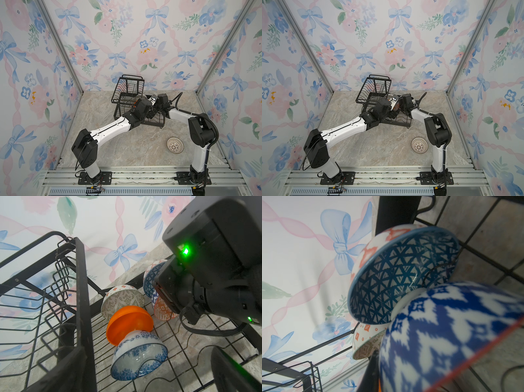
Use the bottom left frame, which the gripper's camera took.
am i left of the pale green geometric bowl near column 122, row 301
no
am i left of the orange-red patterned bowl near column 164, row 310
yes
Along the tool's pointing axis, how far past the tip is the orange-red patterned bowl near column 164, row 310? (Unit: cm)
15.1 cm
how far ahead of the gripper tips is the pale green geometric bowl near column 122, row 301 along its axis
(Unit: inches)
7.8 in
